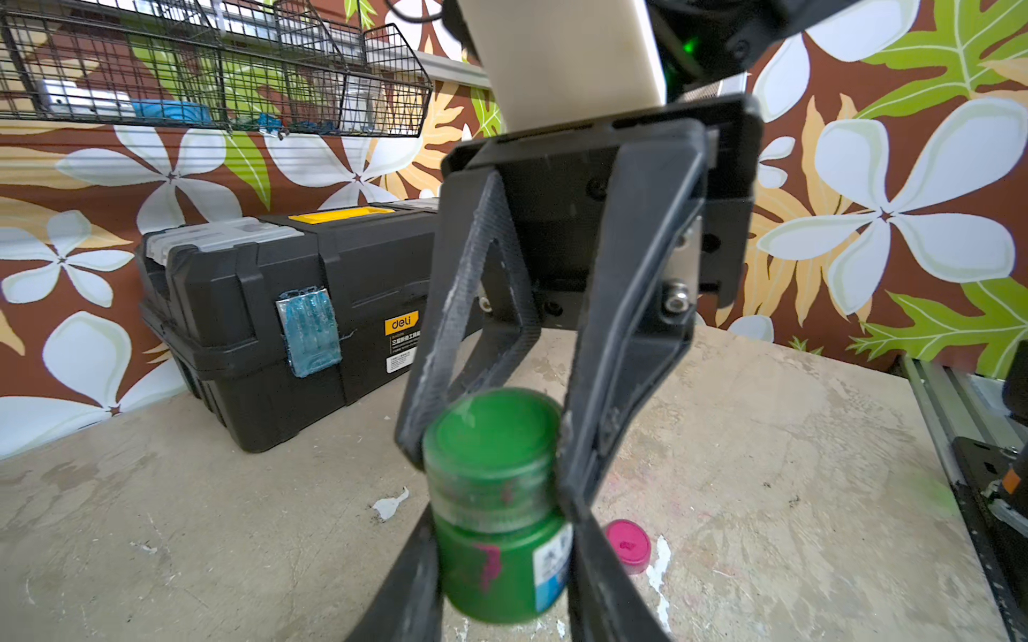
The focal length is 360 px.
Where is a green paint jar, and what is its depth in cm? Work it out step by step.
Position in the image: (490, 444)
Edges: (433, 512), (556, 501)
Size in the image = √((556 − 433)² + (512 − 501)²) = 123 px
True size ≈ 2.4 cm
Distance from the camera = focal length × true size / size in the image = 360 × 2.4 / 123 = 7.0 cm
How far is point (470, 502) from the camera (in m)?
0.07
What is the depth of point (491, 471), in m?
0.07
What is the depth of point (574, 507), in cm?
6.8
